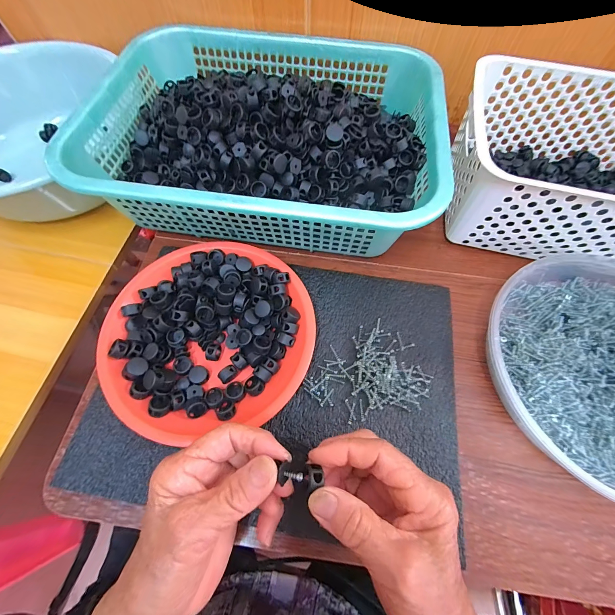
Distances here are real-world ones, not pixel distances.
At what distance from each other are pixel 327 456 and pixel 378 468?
3.2 centimetres

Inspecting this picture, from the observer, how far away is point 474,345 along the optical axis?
302mm

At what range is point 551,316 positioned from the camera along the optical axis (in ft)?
0.984

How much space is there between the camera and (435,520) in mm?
159

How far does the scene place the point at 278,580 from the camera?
301 millimetres

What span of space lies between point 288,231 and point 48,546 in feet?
2.726

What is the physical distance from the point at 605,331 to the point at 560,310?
0.039 m

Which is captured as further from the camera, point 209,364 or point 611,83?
point 611,83

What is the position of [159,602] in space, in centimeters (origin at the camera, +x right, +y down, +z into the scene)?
(-7.8, 15.5, 14.8)

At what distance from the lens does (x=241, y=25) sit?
0.379 m

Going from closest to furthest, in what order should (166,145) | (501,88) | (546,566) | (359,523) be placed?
(359,523), (546,566), (166,145), (501,88)

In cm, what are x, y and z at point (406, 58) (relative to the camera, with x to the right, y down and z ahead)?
(12.5, -31.3, 35.3)

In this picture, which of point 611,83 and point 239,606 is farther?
point 611,83

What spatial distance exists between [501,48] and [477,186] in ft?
0.795

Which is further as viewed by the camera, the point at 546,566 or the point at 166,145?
the point at 166,145

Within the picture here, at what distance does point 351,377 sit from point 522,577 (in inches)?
8.06

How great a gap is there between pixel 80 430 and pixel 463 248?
17.78 inches

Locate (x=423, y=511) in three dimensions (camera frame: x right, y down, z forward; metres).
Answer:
(0.066, 0.117, 0.161)

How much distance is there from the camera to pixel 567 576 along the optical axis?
0.761ft

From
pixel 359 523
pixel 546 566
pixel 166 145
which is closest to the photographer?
pixel 359 523

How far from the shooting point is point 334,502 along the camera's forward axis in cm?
16.9

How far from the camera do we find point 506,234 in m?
0.310

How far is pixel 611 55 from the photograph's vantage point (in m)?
0.355
